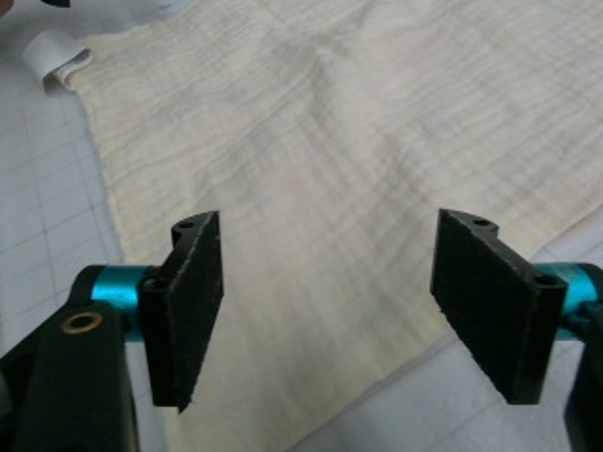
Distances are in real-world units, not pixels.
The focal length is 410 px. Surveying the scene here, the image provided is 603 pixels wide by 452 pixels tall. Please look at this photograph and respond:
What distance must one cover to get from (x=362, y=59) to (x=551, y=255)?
14.6 cm

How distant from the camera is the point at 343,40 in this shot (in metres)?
0.248

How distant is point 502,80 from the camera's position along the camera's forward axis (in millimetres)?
206

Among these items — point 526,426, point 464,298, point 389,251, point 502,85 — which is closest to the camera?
point 464,298

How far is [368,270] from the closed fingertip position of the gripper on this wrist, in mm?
45

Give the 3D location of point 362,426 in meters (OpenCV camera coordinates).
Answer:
(0.018, 0.059, 0.121)

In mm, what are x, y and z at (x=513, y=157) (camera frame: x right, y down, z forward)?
(89, -29, 175)

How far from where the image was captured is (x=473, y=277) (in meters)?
0.082

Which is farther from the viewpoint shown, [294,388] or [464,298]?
[294,388]

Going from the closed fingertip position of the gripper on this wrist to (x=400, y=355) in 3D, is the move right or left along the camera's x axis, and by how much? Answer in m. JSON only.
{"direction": "right", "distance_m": 0.027}

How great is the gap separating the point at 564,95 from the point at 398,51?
8.6 centimetres

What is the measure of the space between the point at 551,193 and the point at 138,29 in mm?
289

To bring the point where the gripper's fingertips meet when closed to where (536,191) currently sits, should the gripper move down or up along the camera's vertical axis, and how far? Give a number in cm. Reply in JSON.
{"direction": "up", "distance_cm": 2.0}

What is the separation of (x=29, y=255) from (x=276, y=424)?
0.137 meters

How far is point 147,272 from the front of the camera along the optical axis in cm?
7.8

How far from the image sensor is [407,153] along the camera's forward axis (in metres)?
0.185

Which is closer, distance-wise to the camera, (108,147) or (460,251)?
(460,251)

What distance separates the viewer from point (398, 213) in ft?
0.544

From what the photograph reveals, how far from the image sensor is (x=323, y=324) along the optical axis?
0.142 metres

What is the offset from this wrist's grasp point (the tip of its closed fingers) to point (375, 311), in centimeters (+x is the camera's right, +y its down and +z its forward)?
(2.1, 2.3, 3.0)

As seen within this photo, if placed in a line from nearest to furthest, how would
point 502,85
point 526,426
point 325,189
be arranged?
point 526,426
point 325,189
point 502,85

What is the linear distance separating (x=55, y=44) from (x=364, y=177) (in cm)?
22.3

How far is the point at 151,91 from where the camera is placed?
0.805ft

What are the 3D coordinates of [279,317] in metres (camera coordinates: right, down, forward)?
(-0.008, 0.032, 0.146)

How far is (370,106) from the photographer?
8.19 inches

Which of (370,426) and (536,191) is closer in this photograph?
(370,426)

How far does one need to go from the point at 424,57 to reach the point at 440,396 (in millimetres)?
178
